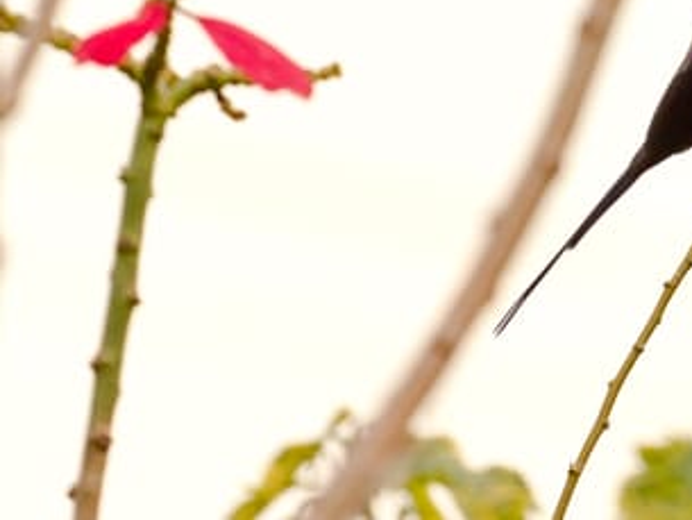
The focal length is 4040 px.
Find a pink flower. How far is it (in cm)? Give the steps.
Pixel: (218, 32)
Edges: (85, 37), (305, 71)
Size in the image = √((305 - 85)² + (71 - 37)²) = 223 px
True size ≈ 6.3 cm
Distance from the camera = focal length · true size / size in the image = 4040 · 6.3 / 223 = 114.1 cm
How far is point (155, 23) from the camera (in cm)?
113.8
